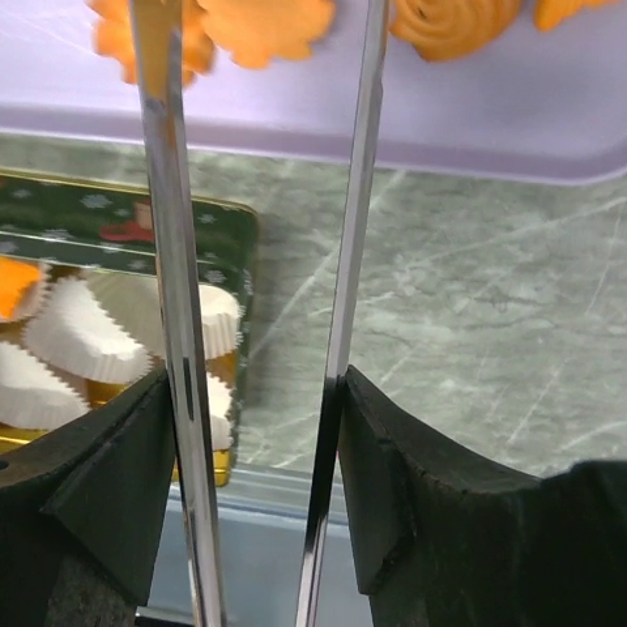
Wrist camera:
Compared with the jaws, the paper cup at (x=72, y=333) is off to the left.
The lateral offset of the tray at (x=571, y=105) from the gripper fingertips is 11 centimetres to the right.
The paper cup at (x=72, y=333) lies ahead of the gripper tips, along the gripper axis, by 9 centimetres.
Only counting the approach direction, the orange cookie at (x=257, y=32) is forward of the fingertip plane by 9 centimetres.
